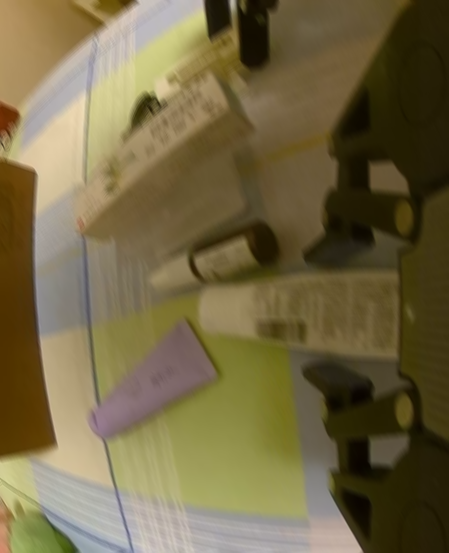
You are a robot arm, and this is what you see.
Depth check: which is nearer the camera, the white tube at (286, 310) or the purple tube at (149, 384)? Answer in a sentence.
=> Depth-wise, of the white tube at (286, 310) and the purple tube at (149, 384), the nearer is the white tube.
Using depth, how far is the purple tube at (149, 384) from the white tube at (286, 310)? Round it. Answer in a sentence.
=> The real-world distance between the purple tube at (149, 384) and the white tube at (286, 310) is approximately 0.11 m.
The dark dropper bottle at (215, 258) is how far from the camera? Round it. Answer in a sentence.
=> Seen from the camera, the dark dropper bottle at (215, 258) lies at a depth of 0.18 m.
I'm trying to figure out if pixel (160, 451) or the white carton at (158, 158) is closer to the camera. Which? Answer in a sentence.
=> Between pixel (160, 451) and the white carton at (158, 158), the one more in the foreground is the white carton at (158, 158).
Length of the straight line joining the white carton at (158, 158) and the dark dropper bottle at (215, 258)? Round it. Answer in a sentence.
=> The segment joining the white carton at (158, 158) and the dark dropper bottle at (215, 258) has a length of 0.06 m.
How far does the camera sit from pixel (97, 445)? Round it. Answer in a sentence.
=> The camera is separated from pixel (97, 445) by 0.25 m.
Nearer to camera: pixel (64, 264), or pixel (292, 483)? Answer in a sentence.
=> Of pixel (64, 264) and pixel (292, 483), the one in front from the camera's view is pixel (292, 483).
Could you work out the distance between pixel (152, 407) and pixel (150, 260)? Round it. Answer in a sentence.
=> The distance from pixel (152, 407) to pixel (150, 260) is 0.11 m.
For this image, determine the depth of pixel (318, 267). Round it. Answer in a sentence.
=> In camera coordinates, pixel (318, 267) has a depth of 0.17 m.
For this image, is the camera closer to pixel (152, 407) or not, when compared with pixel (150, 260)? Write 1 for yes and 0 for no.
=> 1
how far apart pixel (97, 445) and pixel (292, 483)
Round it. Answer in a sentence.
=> From pixel (97, 445) to pixel (292, 483) it is 0.18 m.
